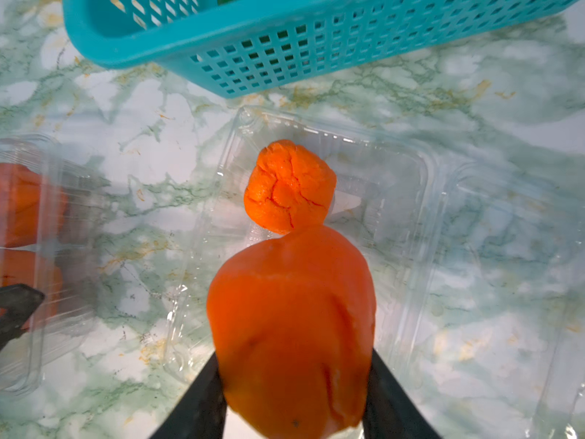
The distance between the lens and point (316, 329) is 70 millimetres.
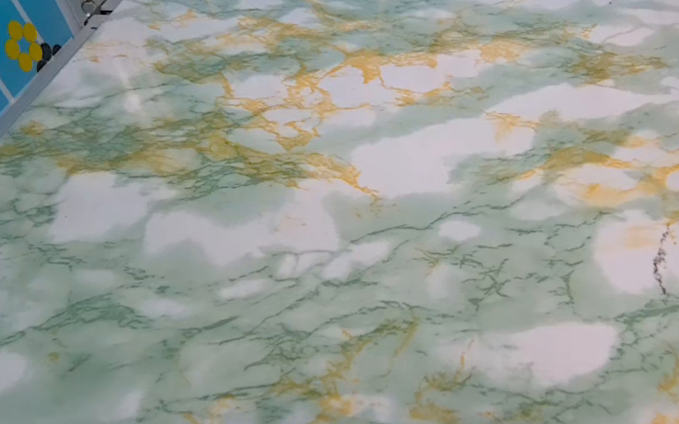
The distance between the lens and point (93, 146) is 312 millimetres.
